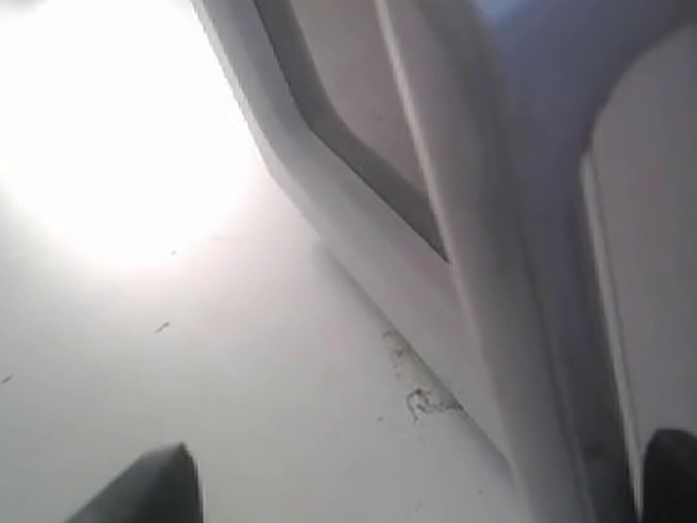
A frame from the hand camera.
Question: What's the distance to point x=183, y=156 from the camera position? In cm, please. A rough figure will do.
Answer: about 52 centimetres

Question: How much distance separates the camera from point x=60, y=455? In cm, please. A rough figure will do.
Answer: about 37 centimetres

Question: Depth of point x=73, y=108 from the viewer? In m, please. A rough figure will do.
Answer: about 0.60 metres

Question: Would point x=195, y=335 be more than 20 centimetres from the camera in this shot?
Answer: yes

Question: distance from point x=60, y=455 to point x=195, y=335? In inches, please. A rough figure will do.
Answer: about 3 inches

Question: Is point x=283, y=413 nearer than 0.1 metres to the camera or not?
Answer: no

